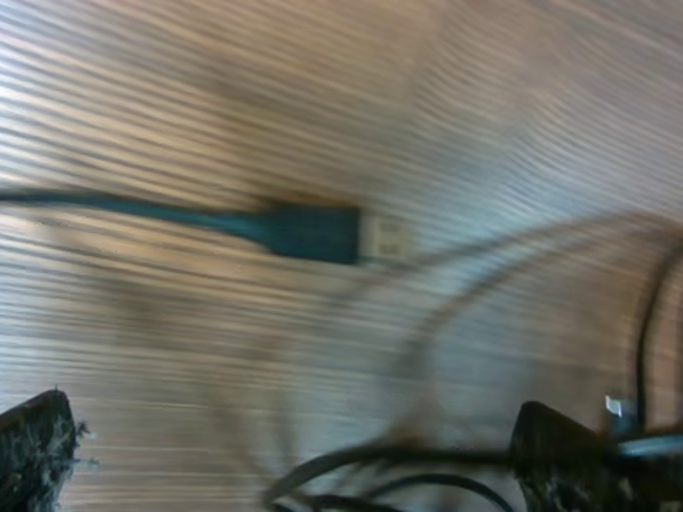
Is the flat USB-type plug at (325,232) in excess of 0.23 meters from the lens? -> no
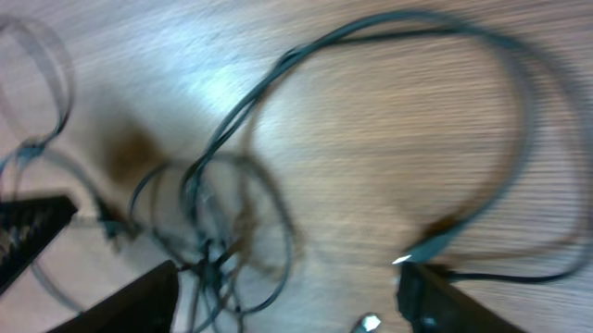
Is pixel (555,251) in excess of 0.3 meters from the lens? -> no
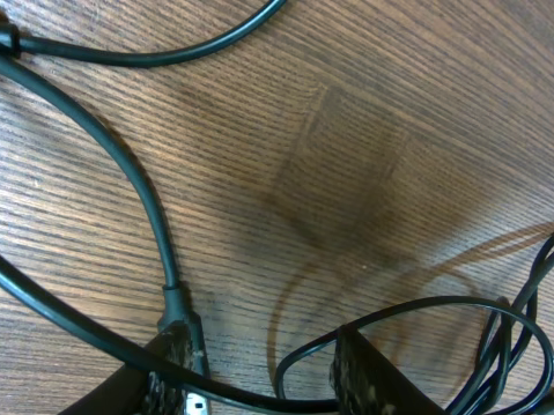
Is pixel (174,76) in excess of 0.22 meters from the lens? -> no
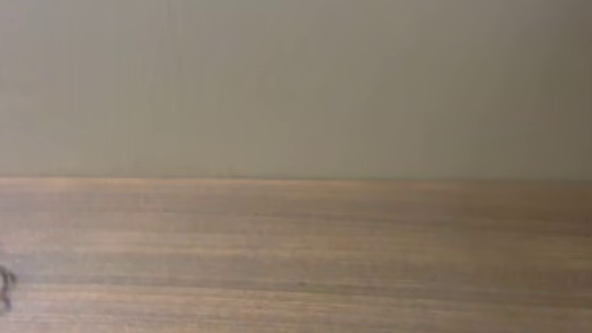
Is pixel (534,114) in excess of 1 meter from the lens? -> no
